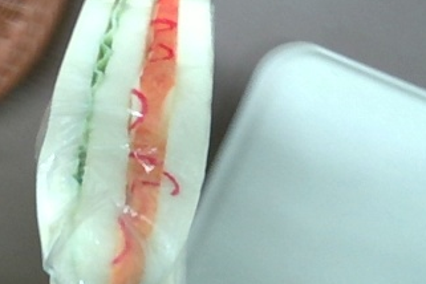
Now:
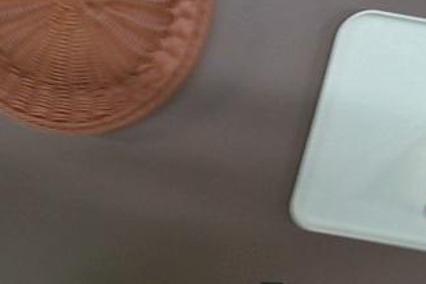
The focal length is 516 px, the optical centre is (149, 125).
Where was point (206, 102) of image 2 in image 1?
hidden
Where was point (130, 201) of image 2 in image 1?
out of view
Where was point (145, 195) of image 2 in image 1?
out of view
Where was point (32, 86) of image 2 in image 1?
out of view
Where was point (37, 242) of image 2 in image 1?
out of view
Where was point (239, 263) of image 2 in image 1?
out of view
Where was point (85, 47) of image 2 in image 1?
out of view
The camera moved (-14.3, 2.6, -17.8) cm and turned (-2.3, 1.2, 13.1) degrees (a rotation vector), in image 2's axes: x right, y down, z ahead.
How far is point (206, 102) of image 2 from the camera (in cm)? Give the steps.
Match in image 1: hidden, so can't triangulate
Depth ≈ 59.2 cm
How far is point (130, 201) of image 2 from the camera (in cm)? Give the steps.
Match in image 1: out of view, so can't triangulate
Depth ≈ 63.8 cm
